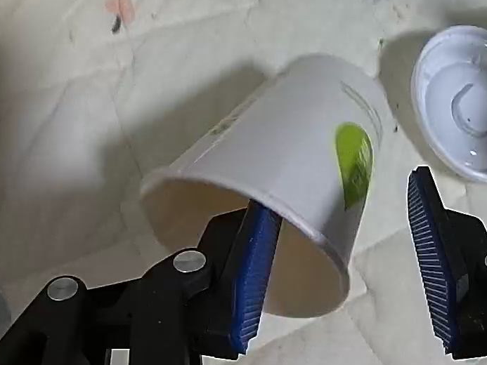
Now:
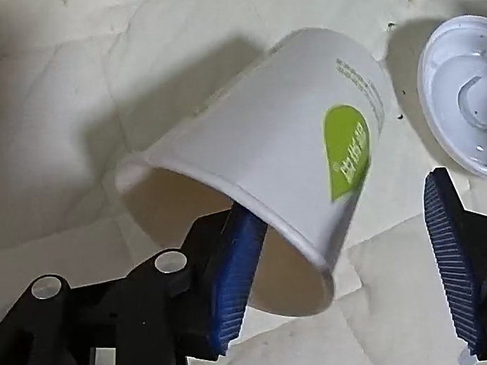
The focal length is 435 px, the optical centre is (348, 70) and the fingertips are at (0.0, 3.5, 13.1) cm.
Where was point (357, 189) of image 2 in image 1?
[362, 200]
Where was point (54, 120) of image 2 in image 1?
[69, 153]
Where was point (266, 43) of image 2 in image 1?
[272, 68]
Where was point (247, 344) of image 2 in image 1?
[263, 350]
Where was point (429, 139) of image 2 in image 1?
[424, 148]
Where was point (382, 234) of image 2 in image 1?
[383, 242]
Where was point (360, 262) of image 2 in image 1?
[365, 269]
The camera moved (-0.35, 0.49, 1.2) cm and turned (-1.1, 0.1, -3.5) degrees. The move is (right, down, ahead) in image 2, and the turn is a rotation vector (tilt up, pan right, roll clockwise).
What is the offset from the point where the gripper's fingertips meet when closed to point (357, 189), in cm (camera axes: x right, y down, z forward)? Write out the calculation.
Same point in image 1: (362, 200)
Lens distortion: small
With the camera's turn undone = (362, 200) rotated by (1.1, -0.1, 3.5) degrees = (354, 192)
Disparity in x = 354 - 357 = -3 px, too small to triangulate
Estimated depth ≈ 11.7 cm
Right of the camera = (x - centre x) · depth / focal length = (357 - 348) · 11.7 / 435 = 0.2 cm
Down from the camera = (y - centre y) · depth / focal length = (189 - 70) · 11.7 / 435 = 3.2 cm
Offset = (right, down, depth) - fingertips = (0.2, 3.2, 11.7) - (0.0, 3.5, 13.1) = (0.2, -0.3, -1.4) cm
If I closed now, would that point be between the fingertips? yes
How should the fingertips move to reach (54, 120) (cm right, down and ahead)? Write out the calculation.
Same point in image 1: (69, 153)
Lens distortion: too large to triangulate
Estimated depth ≈ 14.0 cm
Right of the camera ≈ -11.4 cm
Down from the camera ≈ 1.9 cm
Offset = (right, down, depth) - fingertips = (-11.4, 1.9, 14.0) - (0.0, 3.5, 13.1) = (-11.4, -1.6, 0.9) cm
If I closed now, would that point be between the fingertips? no
